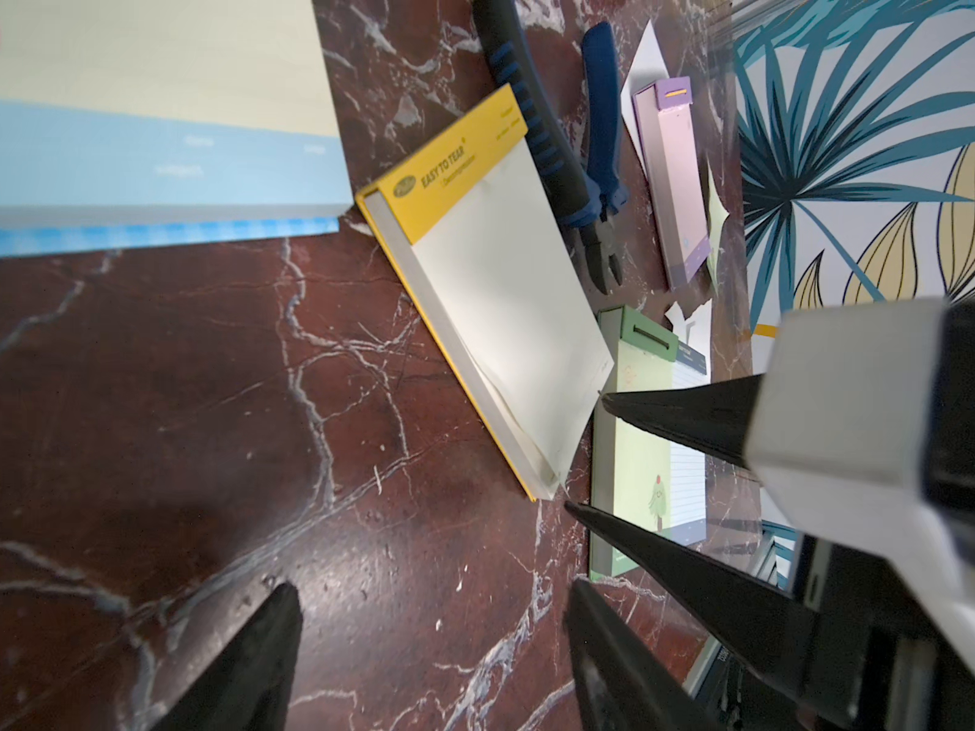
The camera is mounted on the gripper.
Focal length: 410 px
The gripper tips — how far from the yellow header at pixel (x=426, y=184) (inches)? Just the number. 4.5
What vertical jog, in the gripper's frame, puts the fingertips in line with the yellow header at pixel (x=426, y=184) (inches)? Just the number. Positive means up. 3.0
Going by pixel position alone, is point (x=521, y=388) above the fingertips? yes
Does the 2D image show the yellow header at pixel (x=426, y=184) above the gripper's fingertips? yes
